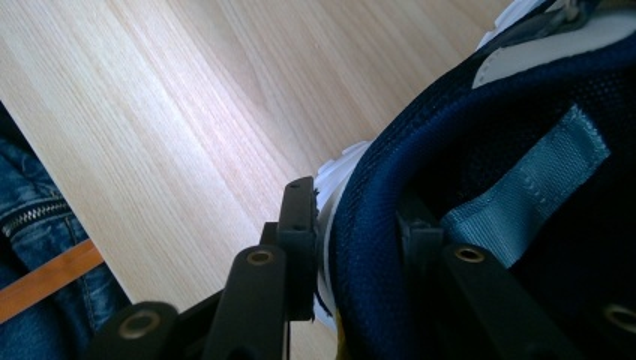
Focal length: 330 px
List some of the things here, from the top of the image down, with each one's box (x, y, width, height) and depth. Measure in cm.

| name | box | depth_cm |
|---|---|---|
| blue denim jeans | [0, 138, 129, 220] | 20.0 |
| orange strap | [0, 238, 104, 86] | 20.8 |

